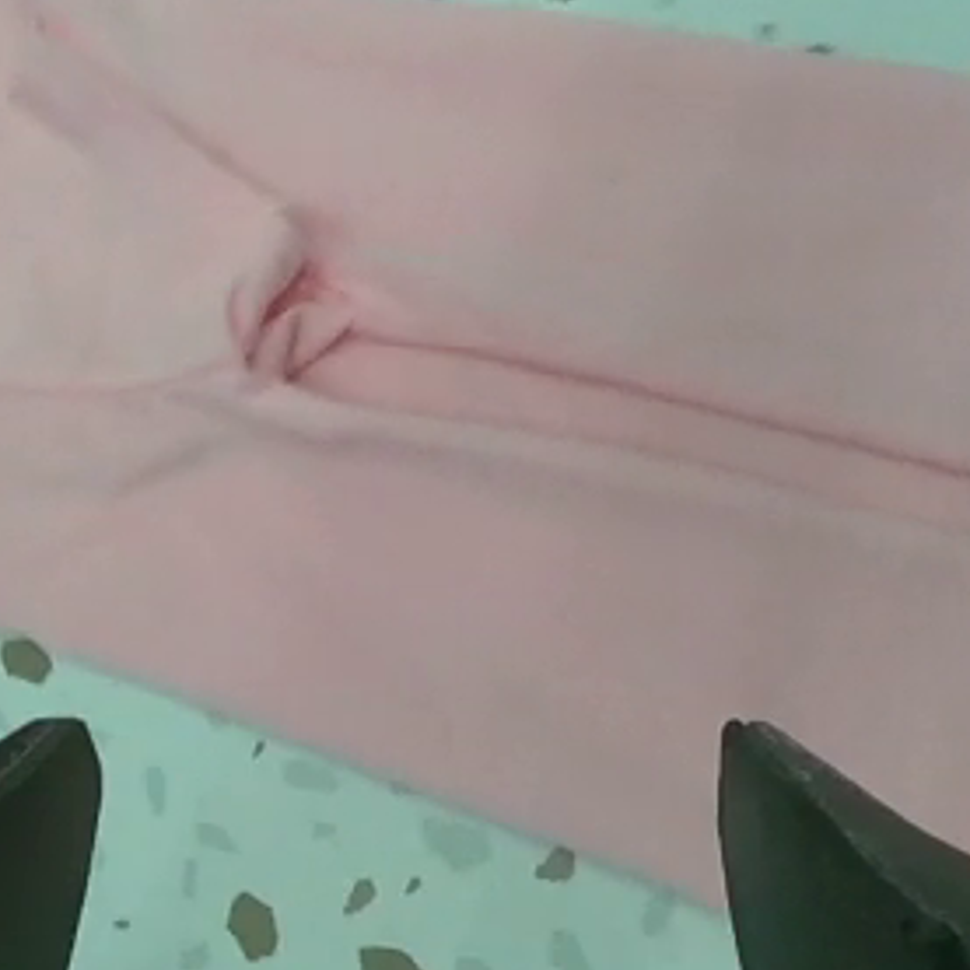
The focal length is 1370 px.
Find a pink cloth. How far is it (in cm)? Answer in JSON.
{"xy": [499, 400], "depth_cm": 38.9}
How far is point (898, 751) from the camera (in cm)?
33.5
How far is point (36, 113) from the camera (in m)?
0.469
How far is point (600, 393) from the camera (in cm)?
38.0
